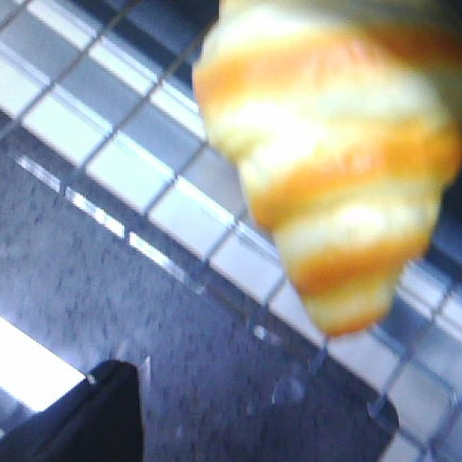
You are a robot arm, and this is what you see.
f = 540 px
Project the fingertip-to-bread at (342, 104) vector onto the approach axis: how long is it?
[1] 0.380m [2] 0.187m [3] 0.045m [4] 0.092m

3

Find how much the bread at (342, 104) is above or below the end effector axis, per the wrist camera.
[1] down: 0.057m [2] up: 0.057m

2

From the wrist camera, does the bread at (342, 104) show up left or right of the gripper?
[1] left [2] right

2

